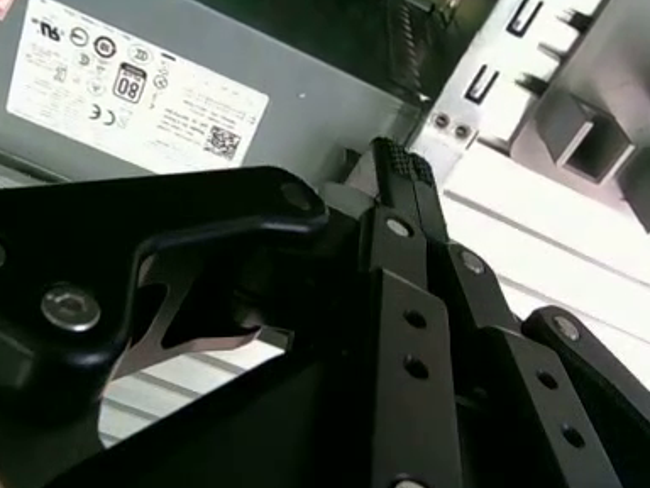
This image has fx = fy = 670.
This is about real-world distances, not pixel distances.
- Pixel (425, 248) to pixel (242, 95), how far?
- 11.1 cm
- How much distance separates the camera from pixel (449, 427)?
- 7.6 cm
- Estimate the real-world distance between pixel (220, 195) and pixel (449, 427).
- 5.2 cm
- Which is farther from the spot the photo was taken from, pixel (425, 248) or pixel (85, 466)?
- Pixel (425, 248)
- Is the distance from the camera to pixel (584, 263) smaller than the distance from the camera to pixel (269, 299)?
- No
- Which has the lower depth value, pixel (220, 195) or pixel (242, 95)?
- Pixel (220, 195)
